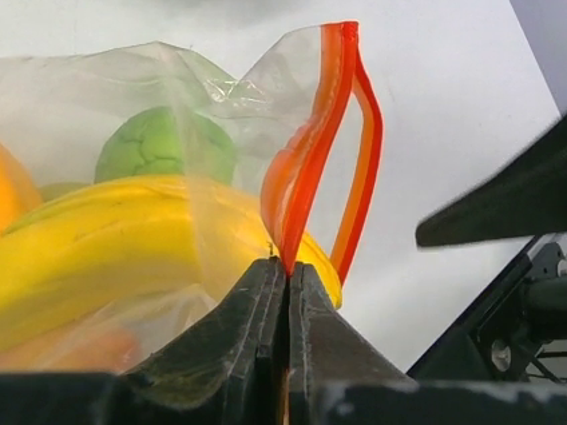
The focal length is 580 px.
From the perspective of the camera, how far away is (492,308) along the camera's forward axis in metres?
0.553

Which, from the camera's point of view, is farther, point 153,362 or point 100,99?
point 100,99

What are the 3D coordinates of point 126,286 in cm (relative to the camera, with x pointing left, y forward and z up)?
(6.1, 22.7, -2.9)

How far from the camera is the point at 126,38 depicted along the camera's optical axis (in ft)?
1.280

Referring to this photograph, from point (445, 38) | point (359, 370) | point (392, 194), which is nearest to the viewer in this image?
point (359, 370)

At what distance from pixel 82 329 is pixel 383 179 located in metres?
0.334

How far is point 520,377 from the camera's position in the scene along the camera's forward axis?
0.555m

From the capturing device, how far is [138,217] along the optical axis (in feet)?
0.725

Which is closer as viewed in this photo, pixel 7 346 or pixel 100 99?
pixel 7 346

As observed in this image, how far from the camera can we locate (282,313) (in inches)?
4.64

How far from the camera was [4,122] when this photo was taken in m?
0.324

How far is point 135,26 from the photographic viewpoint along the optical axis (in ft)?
1.298

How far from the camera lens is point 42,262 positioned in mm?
211

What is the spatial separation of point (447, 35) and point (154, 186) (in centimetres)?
48.6

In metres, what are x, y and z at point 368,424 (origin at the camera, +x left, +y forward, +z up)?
(-0.005, 0.032, -0.012)

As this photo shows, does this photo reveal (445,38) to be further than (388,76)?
Yes

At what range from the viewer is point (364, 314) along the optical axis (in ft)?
1.517

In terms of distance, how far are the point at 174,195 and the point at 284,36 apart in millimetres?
283

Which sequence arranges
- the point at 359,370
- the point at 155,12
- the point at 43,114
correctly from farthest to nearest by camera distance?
the point at 155,12
the point at 43,114
the point at 359,370

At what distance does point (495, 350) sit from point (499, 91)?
30.0 centimetres

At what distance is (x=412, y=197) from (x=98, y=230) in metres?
0.363

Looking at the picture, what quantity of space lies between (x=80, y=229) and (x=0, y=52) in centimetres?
18.2

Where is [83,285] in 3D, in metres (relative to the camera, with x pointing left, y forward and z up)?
(0.075, 0.221, -0.027)
